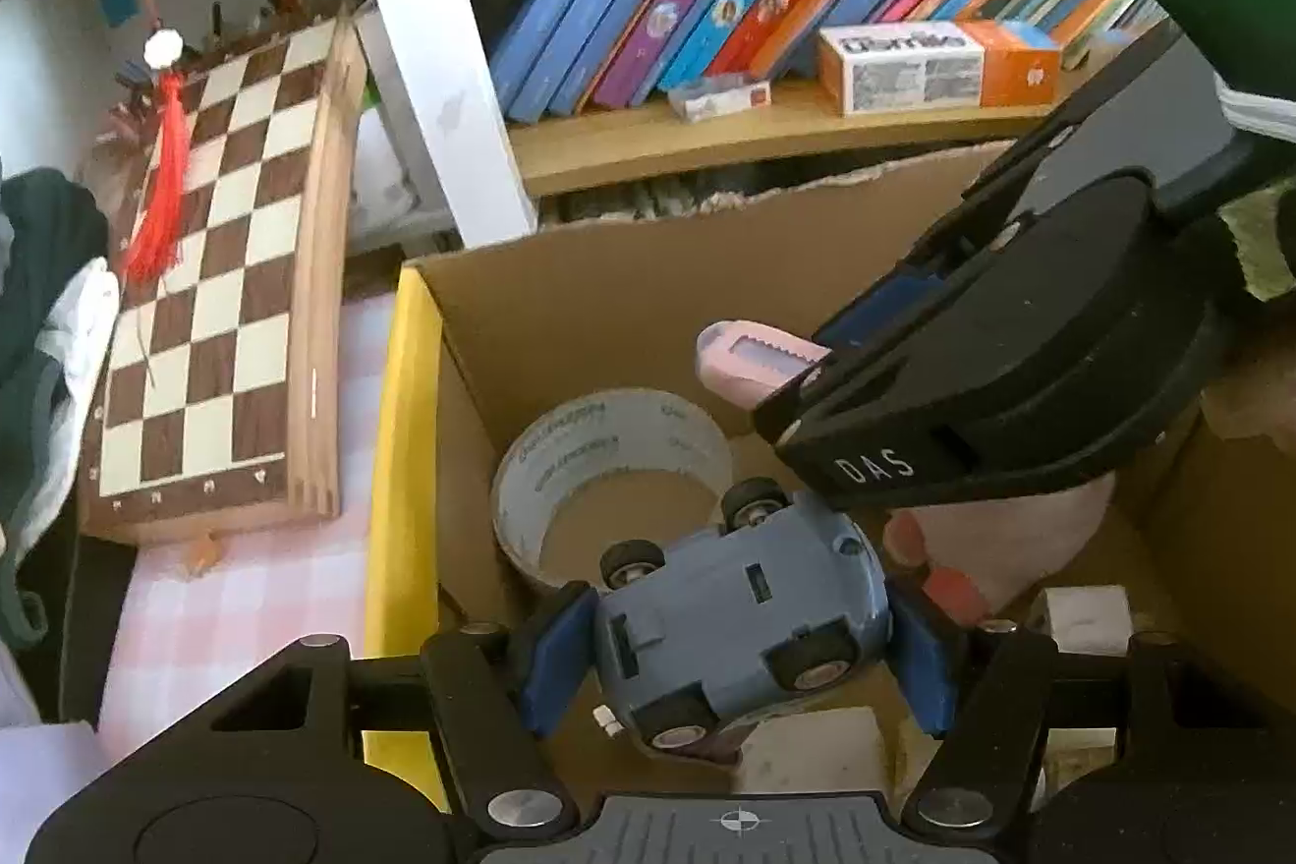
**Looking at this photo, is the chessboard at [213, 414] or the toy car at [721, 627] farther from where the picture was taken?**
the chessboard

**Give me a length estimate for the toy car at [721, 627]. Give it in centimeters.**
Estimated 5.5 cm.

**How far are the toy car at [721, 627] and the chessboard at [213, 414] from each other in centimeters?**
Around 25.8 cm, point to point.

